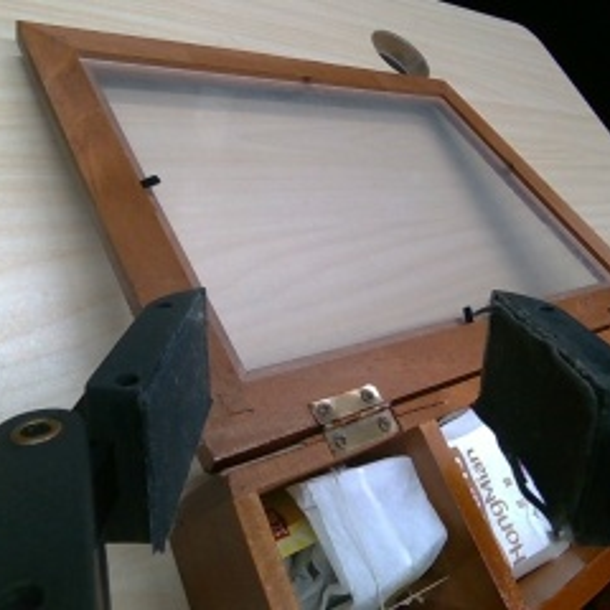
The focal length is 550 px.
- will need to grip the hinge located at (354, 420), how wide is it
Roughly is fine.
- About 15 mm.
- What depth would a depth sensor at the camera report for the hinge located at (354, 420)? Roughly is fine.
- About 150 mm.
